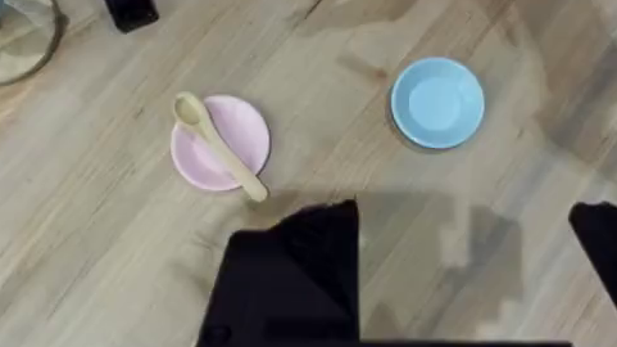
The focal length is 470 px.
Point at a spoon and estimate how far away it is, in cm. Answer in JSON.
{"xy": [193, 117], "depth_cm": 37.9}
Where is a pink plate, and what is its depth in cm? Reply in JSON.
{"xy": [241, 126], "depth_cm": 38.7}
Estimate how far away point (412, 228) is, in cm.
39.0
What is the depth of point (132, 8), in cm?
38.5
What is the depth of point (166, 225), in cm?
38.0
